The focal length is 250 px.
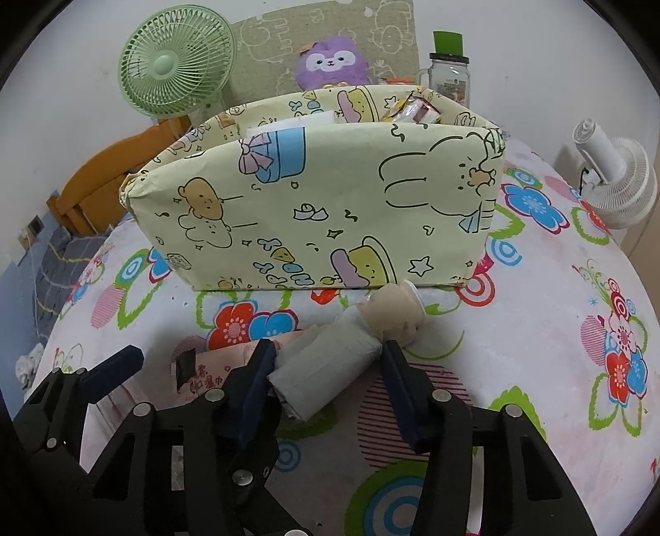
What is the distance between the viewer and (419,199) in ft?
0.32

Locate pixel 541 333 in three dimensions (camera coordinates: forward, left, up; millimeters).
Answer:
(113, -131, -31)

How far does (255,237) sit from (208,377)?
8.0 centimetres

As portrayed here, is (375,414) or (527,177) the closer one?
(375,414)

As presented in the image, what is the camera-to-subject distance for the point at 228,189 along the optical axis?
99mm

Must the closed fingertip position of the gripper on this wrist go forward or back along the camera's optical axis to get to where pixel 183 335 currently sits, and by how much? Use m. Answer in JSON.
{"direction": "forward", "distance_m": 0.026}

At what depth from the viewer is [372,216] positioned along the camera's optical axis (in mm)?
109

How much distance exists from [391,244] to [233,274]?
95 mm

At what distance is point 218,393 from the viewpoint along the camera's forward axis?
0.246 feet

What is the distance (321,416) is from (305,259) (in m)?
0.08

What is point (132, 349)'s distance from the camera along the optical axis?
12.8 centimetres

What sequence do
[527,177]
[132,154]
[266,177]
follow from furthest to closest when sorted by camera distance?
[132,154]
[527,177]
[266,177]

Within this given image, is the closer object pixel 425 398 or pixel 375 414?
pixel 425 398

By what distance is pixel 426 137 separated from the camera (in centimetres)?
7.7

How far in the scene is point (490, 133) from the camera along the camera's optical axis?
7.2cm

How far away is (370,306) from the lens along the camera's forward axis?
128 millimetres

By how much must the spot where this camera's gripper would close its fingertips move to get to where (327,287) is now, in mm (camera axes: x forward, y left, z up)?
(25, 1, 33)

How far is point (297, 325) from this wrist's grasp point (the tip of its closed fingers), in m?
0.03

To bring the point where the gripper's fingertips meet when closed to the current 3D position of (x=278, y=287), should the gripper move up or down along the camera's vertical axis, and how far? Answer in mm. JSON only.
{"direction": "up", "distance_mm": 33}

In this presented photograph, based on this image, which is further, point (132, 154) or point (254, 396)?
point (132, 154)

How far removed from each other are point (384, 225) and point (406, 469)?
0.373 ft

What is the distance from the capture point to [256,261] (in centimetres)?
13.8

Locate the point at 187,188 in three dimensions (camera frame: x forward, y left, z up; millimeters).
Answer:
(97, 64, 43)

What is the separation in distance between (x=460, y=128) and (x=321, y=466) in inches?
6.07

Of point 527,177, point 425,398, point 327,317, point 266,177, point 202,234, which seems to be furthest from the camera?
point 527,177

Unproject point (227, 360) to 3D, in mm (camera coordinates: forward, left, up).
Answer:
(128, 56, -43)
